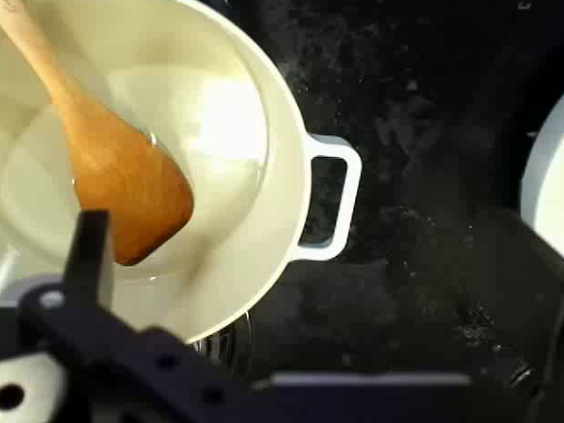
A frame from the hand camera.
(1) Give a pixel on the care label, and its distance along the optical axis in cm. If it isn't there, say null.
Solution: null
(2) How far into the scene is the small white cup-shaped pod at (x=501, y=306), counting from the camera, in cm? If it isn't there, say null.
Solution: null
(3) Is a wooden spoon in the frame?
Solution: yes
